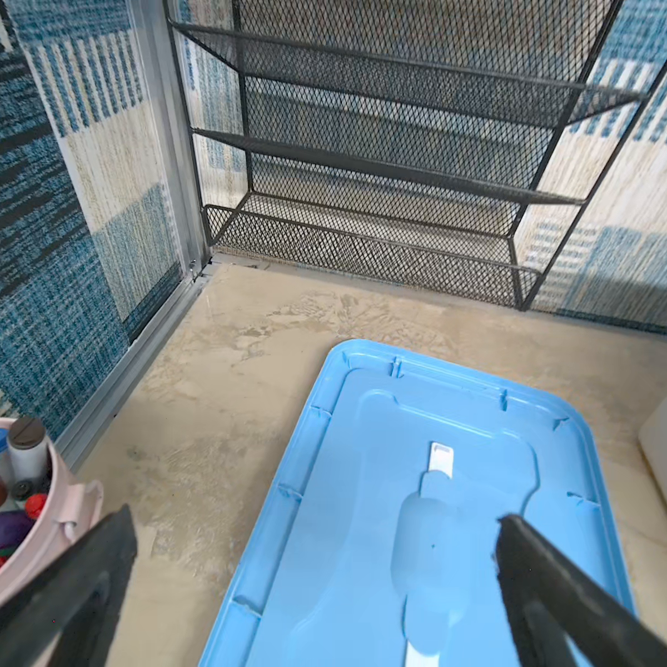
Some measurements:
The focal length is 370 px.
how much further forward from the fingertips to the blue lid @ (x=426, y=448)

18.1 cm

How far should you strafe to line up with the blue lid @ (x=426, y=448)?

right: 10.0 cm

